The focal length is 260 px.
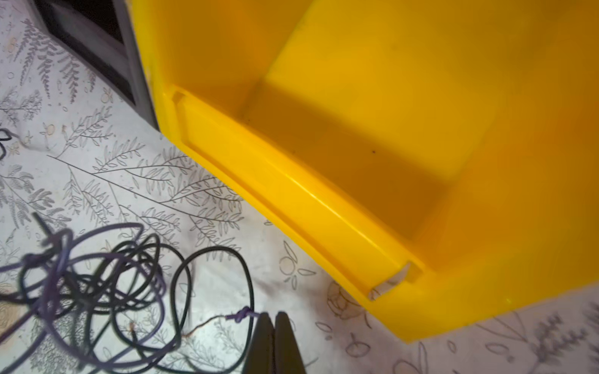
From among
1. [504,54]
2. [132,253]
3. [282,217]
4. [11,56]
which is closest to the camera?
[282,217]

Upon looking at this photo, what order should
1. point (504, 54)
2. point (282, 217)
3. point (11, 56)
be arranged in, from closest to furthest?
1. point (282, 217)
2. point (504, 54)
3. point (11, 56)

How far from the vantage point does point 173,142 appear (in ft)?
0.348

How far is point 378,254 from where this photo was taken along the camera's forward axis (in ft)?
0.239

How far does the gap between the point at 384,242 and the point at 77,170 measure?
0.201 meters

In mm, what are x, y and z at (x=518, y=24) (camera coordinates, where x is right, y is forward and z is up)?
(88, 113, 62)

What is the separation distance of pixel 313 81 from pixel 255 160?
0.204 ft

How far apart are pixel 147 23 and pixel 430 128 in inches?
4.40

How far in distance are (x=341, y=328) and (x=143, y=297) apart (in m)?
0.109

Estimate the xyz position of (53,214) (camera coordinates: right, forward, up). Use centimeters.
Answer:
(-17.2, 16.2, -1.8)

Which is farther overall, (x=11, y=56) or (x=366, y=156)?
(x=11, y=56)

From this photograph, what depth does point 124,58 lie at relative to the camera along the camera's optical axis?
10.5cm

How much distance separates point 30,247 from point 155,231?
0.360ft

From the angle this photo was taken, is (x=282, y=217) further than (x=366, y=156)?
No

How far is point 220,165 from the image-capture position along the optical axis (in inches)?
3.87

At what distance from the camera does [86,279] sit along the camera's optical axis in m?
0.144

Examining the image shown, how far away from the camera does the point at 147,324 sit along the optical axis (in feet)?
0.437

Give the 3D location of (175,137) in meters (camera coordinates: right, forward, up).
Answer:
(-0.053, 0.103, 0.019)

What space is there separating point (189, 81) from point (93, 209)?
12.1 centimetres

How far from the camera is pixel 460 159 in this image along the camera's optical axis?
0.361 feet

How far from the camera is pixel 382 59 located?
12.2 centimetres

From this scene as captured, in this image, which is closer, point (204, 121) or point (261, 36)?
point (204, 121)

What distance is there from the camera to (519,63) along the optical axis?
0.111 meters
